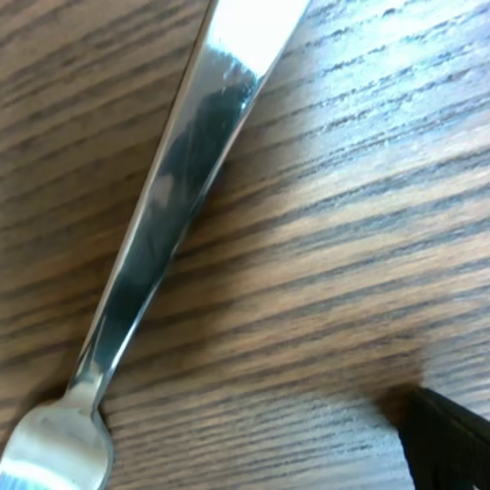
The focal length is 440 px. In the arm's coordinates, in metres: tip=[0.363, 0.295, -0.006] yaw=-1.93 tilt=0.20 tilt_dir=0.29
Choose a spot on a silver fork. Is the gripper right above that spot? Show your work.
Silver fork: pixel (57, 456)
Where the gripper would land: (189, 388)
Error right in the picture: about -0.030 m
Error up in the picture: about -0.017 m
Picture right, in the arm's axes = (cos(yaw), sin(yaw)) = (cos(-1.93), sin(-1.93)) = (-0.352, -0.936)
Picture up, in the arm's axes = (-sin(yaw), cos(yaw)) = (0.936, -0.352)
Move = error right * picture right + error up * picture up = -0.030 * (-0.352, -0.936) + (-0.017) * (0.936, -0.352) = (-0.005, 0.034) m
Target = tip + move = (0.363, 0.295) + (-0.005, 0.034) = (0.358, 0.329) m
Length of the move = sqrt((-0.005)^2 + 0.034^2) = 0.034 m
Lined up (within 0.02 m)? 0.034 >= 0.02, so no
